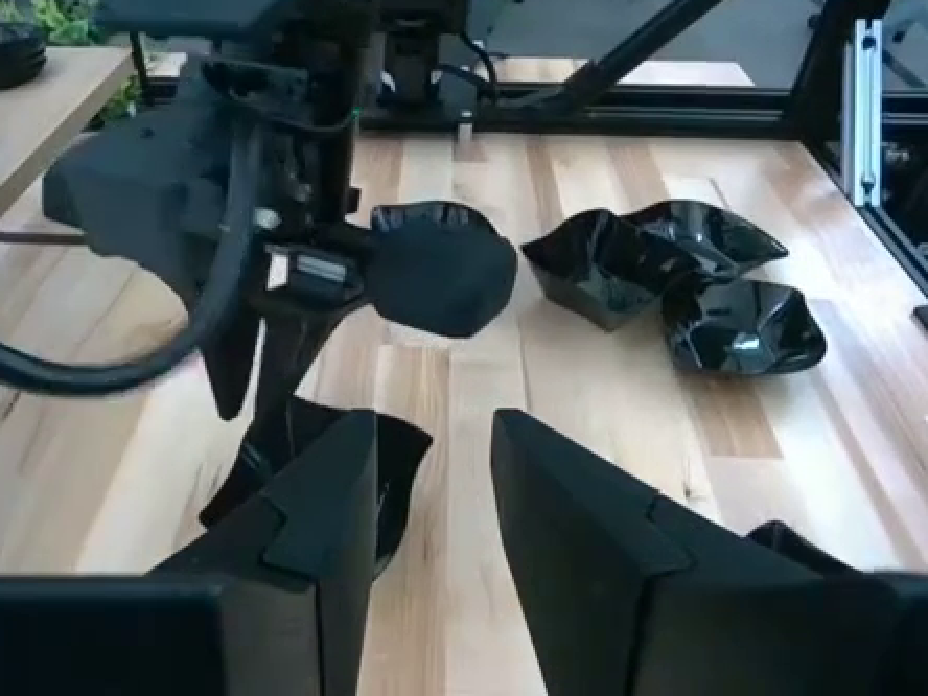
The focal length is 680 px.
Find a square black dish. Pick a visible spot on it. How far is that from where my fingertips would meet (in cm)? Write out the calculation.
Where the fingertips would meet: pixel (439, 445), depth ~ 11.0 cm
Square black dish: pixel (740, 327), depth ~ 39.6 cm
Ahead = object depth - fingertip depth = 39.6 - 11.0 = 28.6 cm
Right of the fingertips ~ 20.4 cm
Down from the fingertips ~ -1.9 cm
Distance = sqrt(ahead**2 + right**2 + down**2) = sqrt(28.6**2 + 20.4**2 + (-1.9)**2) = 35.2 cm
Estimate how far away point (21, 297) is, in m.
0.47
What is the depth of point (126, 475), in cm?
35.9
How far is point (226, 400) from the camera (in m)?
0.28
